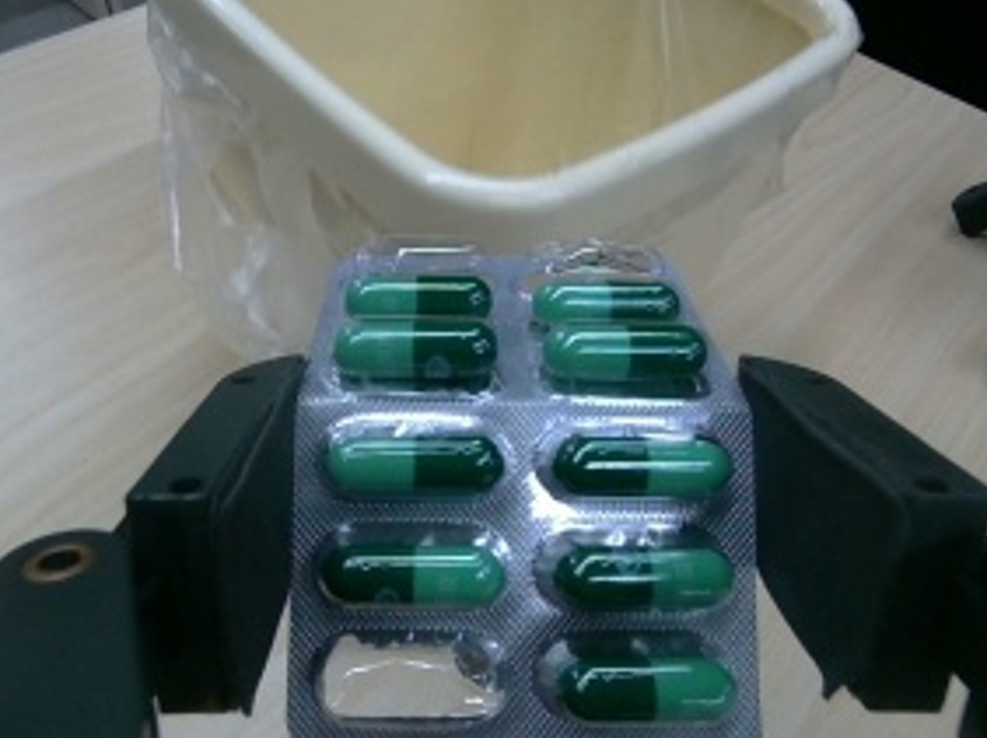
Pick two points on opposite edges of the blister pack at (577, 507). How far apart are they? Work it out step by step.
Physical size ~ 5.2 cm
Endpoints: (295, 507), (750, 507)
Size in pixels = 750 - 295 = 455 px
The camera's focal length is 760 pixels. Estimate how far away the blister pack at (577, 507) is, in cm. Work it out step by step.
Depth = focal length * physical size / size in pixels = 760 * 5.2 / 455 = 8.7 cm
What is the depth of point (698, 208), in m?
0.200
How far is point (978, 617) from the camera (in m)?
0.066
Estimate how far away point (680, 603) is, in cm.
8.0
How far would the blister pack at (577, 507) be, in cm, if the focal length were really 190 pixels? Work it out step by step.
Depth = focal length * physical size / size in pixels = 190 * 5.2 / 455 = 2.2 cm
